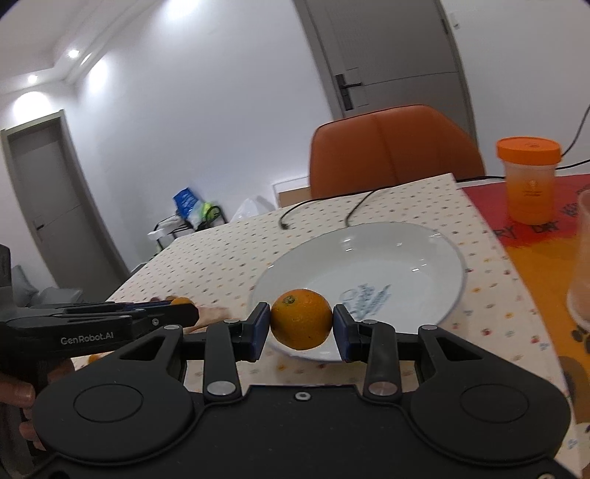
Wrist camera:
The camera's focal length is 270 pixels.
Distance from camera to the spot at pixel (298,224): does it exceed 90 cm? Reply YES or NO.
NO
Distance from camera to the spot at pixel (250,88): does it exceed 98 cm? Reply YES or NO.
YES
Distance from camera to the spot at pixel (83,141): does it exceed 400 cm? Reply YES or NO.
NO
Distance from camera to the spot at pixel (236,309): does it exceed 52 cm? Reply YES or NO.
NO
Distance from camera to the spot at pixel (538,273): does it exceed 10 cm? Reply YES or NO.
YES
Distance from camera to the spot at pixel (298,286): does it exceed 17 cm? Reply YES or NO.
YES
